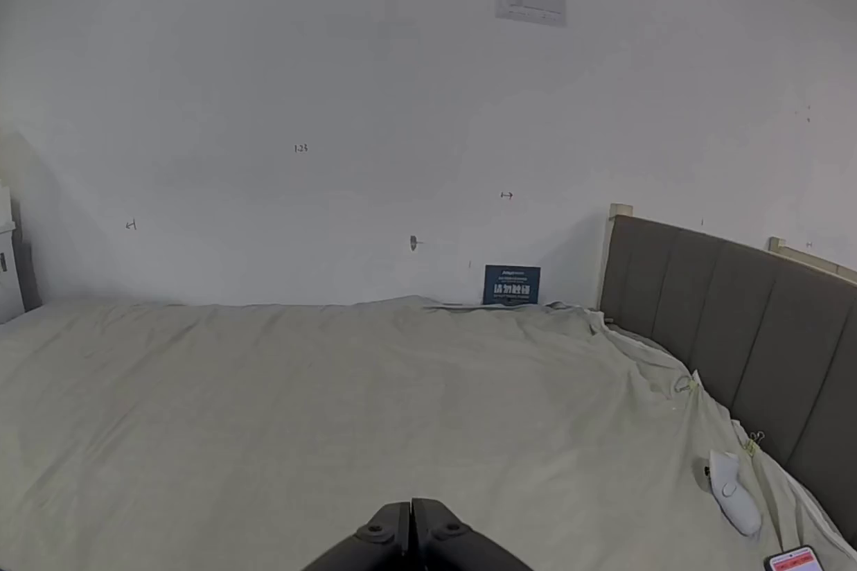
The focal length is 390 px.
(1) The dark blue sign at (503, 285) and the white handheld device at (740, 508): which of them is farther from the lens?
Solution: dark blue sign
